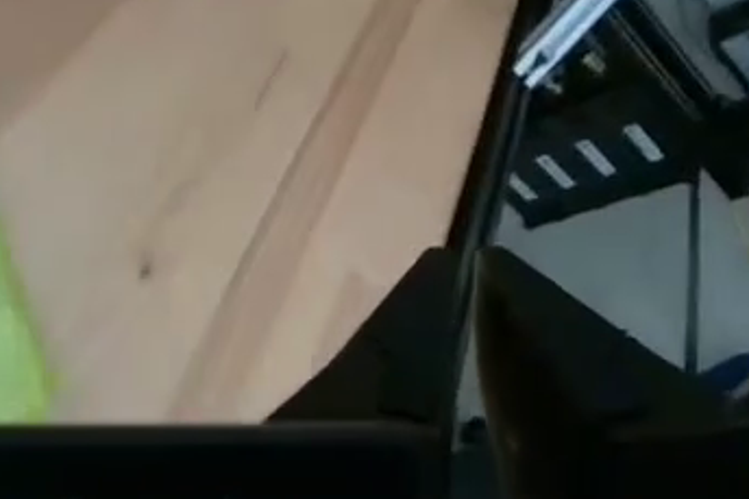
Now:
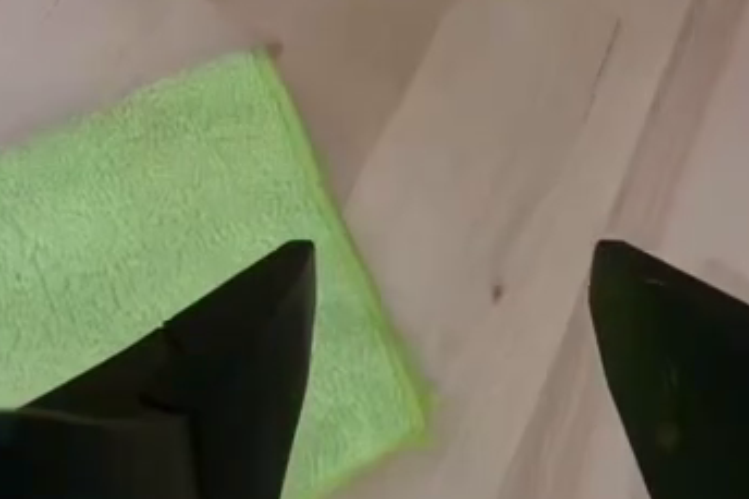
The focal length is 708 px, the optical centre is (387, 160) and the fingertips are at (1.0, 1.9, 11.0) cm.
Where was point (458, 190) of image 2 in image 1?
[115, 164]
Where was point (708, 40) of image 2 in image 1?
[357, 92]
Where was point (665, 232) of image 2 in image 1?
[312, 241]
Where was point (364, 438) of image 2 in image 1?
out of view
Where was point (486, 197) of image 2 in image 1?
[144, 176]
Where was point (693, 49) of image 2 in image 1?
[344, 97]
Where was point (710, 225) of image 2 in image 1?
[353, 242]
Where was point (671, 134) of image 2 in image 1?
[321, 162]
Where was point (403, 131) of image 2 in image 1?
[64, 94]
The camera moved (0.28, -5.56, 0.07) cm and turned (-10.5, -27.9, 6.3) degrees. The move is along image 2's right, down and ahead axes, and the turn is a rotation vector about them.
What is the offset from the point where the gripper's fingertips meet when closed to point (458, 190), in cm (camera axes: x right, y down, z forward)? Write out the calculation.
In image 1: (115, 164)
Lens distortion: small
With the camera's turn undone = (115, 164) rotated by (10.5, 27.9, -6.3) degrees = (466, 44)
Parallax in y = 44 - 190 = -146 px
Pixels from centre = 44 - 160 = -116 px
Depth = (focal length * move down - pixels from centre * move ahead) / parallax = (708 * (-5.56) - (-116) * 0.07) / (-146) = (-3936.48 - (-8.12)) / (-146) = -3928.36 / (-146) = 26.9 cm
Right of the camera = (x - centre x) * depth / focal length = (458 - 387) * 26.9 / 708 = 2.7 cm
Down from the camera = (y - centre y) * depth / focal length = (190 - 160) * 26.9 / 708 = 1.1 cm
Offset = (right, down, depth) - fingertips = (2.7, 1.1, 26.9) - (1.0, 1.9, 11.0) = (1.7, -0.8, 15.9) cm
Between the fingers? no
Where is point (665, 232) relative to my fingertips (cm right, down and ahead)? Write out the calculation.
In image 1: (312, 241)
Lens distortion: small
With the camera's turn undone = (312, 241) rotated by (10.5, 27.9, -6.3) degrees = (674, 97)
Parallax in y = 97 - 232 = -135 px
Pixels from centre = 97 - 160 = -63 px
Depth = (focal length * move down - pixels from centre * move ahead) / parallax = (708 * (-5.56) - (-63) * 0.07) / (-135) = (-3936.48 - (-4.41)) / (-135) = -3932.07 / (-135) = 29.1 cm
Right of the camera = (x - centre x) * depth / focal length = (665 - 387) * 29.1 / 708 = 11.4 cm
Down from the camera = (y - centre y) * depth / focal length = (232 - 160) * 29.1 / 708 = 3.0 cm
Offset = (right, down, depth) - fingertips = (11.4, 3.0, 29.1) - (1.0, 1.9, 11.0) = (10.4, 1.1, 18.1) cm
Between the fingers? no
